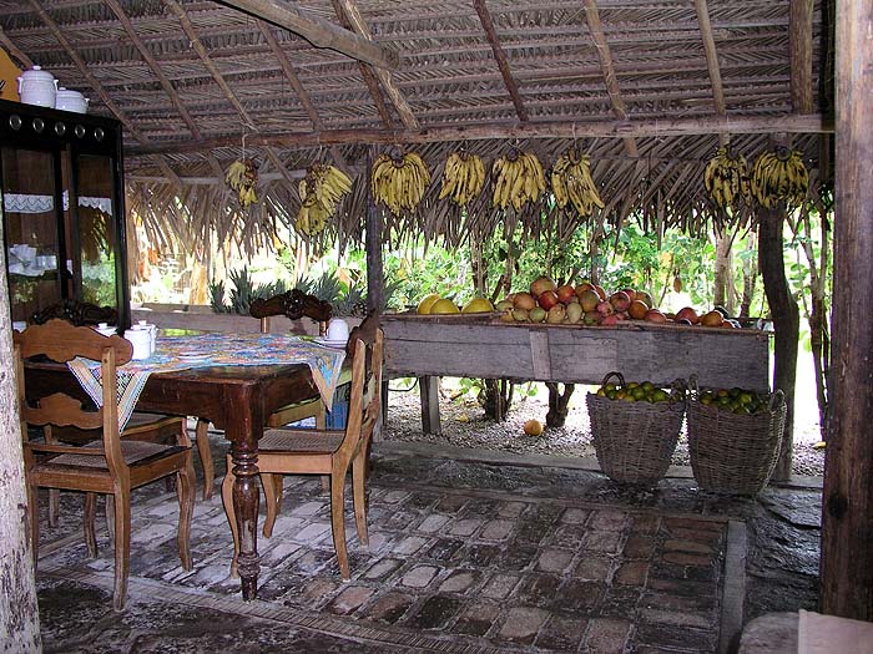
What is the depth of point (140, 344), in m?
3.607
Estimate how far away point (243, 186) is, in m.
5.730
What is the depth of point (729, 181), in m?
4.805
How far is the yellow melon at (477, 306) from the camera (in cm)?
542.6
